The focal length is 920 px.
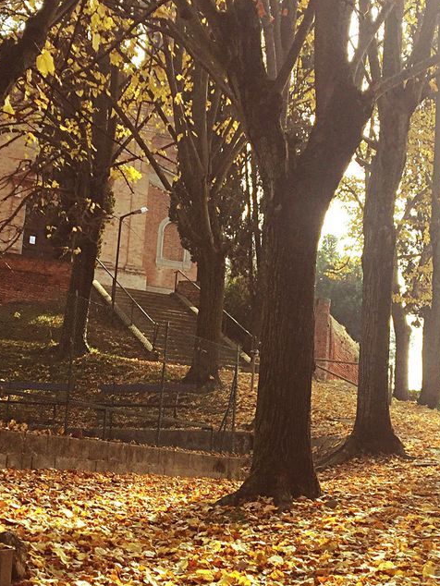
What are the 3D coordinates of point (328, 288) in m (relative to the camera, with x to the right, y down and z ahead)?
(4.55, -0.16, 38.52)

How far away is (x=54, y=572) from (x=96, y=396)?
10901mm

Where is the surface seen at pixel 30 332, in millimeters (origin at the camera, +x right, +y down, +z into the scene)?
(-4744, 1012, 23503)

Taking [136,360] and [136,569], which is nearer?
[136,569]

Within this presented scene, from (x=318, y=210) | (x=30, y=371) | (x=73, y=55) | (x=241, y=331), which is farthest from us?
(x=241, y=331)

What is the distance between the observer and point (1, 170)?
34146mm

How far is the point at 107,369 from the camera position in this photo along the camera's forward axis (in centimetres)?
1936

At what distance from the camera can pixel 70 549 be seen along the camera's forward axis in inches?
270

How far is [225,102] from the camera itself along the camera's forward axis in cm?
2032

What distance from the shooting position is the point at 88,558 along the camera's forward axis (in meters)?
6.72

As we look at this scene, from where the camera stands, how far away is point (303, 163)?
9.55m

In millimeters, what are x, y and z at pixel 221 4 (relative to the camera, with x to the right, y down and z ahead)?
(24, -2790, 9273)

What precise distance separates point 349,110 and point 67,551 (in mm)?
5343

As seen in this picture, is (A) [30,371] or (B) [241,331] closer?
(A) [30,371]

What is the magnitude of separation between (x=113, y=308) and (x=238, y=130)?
28.5 ft

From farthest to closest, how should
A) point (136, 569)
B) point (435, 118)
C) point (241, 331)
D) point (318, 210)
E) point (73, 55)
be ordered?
point (241, 331) > point (435, 118) > point (73, 55) > point (318, 210) > point (136, 569)

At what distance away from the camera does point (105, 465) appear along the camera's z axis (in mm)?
12433

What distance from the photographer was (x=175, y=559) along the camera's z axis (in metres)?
6.99

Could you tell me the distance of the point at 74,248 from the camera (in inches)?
794

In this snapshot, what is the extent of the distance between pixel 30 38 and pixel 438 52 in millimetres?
5222

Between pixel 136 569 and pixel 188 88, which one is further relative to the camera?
pixel 188 88

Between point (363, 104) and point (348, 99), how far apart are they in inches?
6.7

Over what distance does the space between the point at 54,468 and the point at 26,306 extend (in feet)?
51.9
